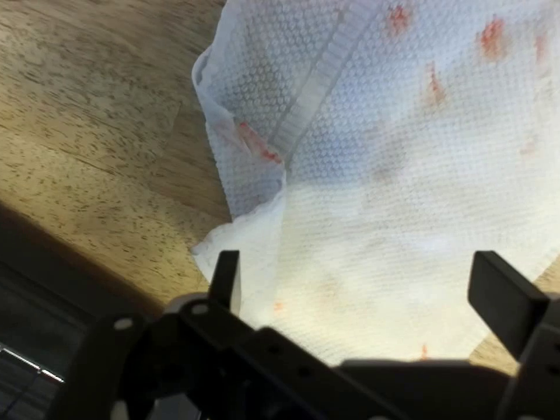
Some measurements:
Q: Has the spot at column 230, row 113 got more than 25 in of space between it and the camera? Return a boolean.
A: False
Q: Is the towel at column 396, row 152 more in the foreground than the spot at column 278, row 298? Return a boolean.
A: True
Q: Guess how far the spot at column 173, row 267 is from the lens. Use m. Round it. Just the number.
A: 0.31
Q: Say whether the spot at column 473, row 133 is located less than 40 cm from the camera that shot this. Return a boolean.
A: True
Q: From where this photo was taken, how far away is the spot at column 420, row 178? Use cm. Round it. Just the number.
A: 28
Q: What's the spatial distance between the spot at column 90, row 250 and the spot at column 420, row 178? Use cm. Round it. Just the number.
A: 24
